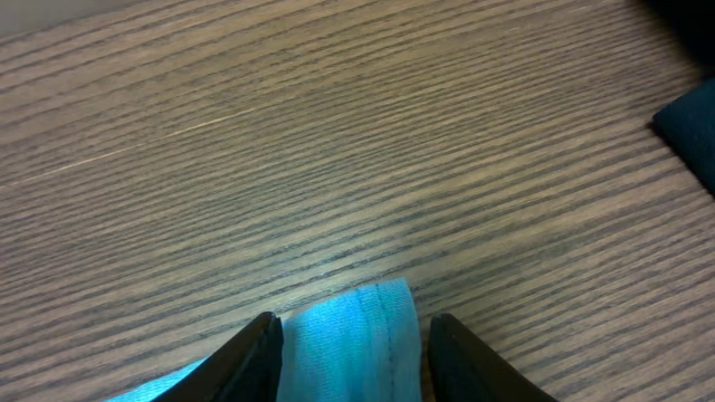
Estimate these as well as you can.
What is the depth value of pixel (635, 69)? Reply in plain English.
Pixel (635, 69) sits about 142 mm away.

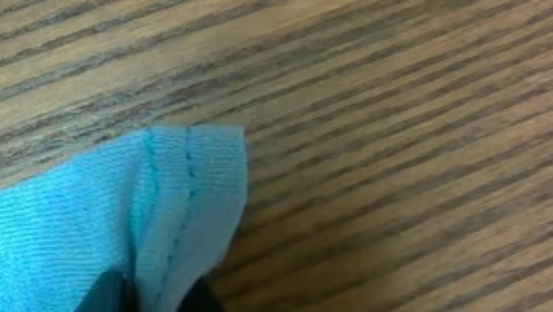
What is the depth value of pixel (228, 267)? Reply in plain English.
Pixel (228, 267) sits about 103 mm away.

